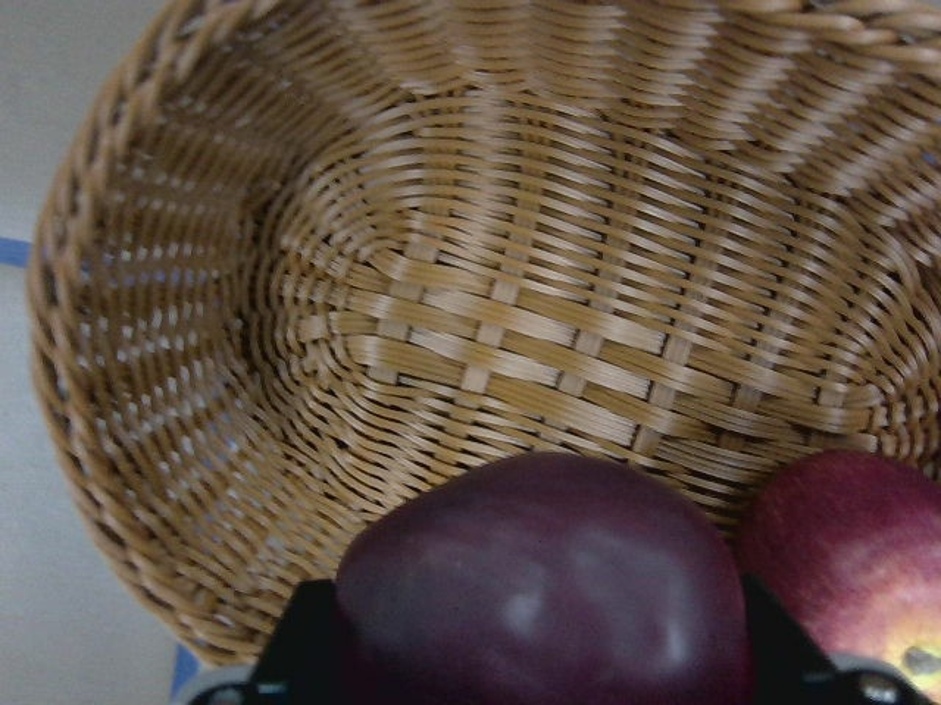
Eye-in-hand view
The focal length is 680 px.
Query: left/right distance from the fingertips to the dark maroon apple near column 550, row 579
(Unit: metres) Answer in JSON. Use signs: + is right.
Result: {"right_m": 0.003}
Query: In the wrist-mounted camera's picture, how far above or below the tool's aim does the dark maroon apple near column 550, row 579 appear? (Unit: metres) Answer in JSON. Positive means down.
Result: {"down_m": -0.019}
